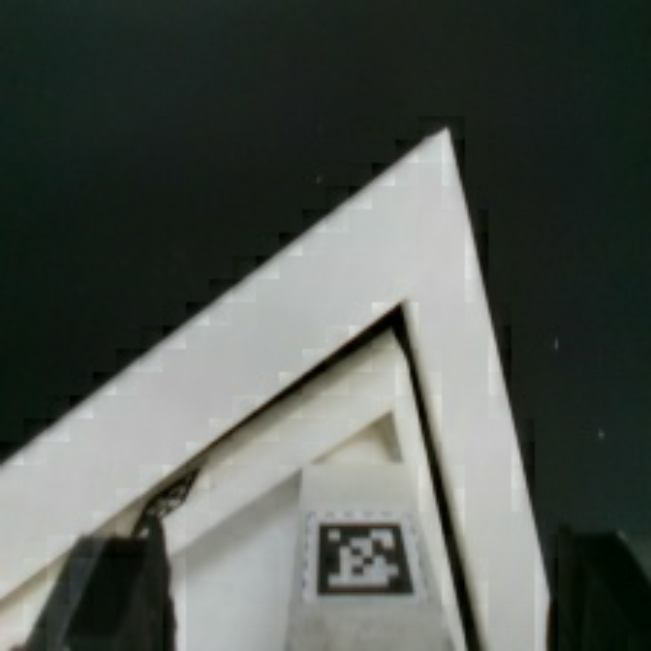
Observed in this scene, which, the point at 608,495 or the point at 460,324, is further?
the point at 608,495

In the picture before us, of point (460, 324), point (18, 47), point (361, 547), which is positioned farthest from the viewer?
point (18, 47)

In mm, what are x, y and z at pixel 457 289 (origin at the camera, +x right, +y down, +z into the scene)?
(35, -5, 126)

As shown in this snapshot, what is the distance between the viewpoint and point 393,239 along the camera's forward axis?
0.413ft

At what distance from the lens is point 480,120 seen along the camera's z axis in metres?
0.151

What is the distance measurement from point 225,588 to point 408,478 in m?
0.073

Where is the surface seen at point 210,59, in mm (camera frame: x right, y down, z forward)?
(-39, -48, 149)

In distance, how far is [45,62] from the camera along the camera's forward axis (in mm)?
150

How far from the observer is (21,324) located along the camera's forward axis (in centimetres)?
15.8

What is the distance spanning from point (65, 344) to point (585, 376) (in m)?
0.178

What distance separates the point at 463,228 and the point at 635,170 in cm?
7.1

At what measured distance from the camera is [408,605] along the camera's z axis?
88mm

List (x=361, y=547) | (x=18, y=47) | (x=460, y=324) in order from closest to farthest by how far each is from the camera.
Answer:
(x=361, y=547) < (x=460, y=324) < (x=18, y=47)

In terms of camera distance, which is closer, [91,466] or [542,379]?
[91,466]

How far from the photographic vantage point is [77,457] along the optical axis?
0.441 ft

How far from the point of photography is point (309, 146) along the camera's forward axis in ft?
0.498

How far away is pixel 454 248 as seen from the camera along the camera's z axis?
4.93 inches

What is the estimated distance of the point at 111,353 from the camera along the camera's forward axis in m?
0.159

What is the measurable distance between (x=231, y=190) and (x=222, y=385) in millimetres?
41

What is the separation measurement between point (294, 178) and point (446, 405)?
0.064 meters

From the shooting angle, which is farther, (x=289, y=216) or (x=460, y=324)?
(x=289, y=216)

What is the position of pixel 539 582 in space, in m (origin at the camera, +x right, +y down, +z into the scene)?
(0.061, 0.043, 0.135)

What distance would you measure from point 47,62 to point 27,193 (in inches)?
1.00
